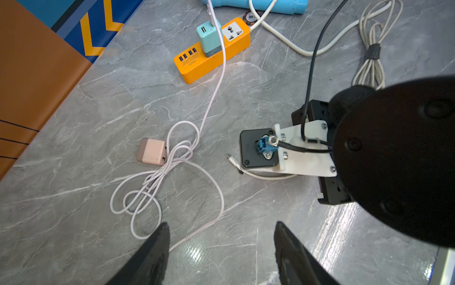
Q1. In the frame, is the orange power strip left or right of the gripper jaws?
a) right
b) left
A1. b

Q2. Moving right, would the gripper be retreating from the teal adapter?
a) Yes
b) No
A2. a

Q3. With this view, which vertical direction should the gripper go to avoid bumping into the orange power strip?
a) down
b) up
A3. a

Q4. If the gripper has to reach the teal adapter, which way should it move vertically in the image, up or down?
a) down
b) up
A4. b

